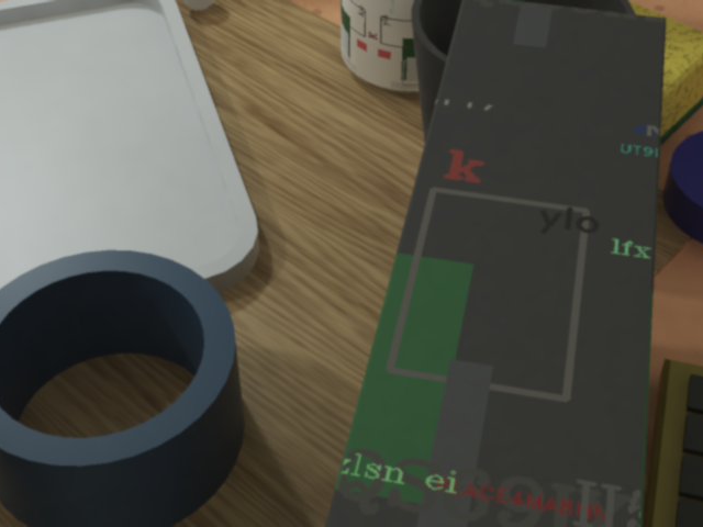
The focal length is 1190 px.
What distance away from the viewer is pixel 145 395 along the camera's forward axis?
459 mm

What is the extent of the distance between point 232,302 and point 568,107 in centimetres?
20.2

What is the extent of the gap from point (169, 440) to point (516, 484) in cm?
16.8

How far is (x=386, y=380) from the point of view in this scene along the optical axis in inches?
10.54

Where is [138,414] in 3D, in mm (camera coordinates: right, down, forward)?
(-81, 58, 453)

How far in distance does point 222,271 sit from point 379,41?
149 millimetres

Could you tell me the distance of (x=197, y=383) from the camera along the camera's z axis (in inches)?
15.85

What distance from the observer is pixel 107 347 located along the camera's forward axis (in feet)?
1.54

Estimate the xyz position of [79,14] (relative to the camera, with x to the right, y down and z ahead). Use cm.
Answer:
(-14.6, -13.3, 63.4)

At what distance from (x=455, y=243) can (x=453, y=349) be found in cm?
3.5

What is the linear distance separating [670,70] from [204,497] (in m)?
0.29

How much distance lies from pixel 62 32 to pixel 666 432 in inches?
14.78

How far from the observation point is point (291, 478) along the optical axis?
1.420 feet

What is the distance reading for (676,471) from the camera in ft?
1.38

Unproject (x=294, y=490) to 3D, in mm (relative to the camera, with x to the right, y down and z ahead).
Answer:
(-21, 82, 429)

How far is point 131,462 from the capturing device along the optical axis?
0.38 metres

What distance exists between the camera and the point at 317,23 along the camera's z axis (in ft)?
2.08

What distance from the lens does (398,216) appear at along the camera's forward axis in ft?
1.74
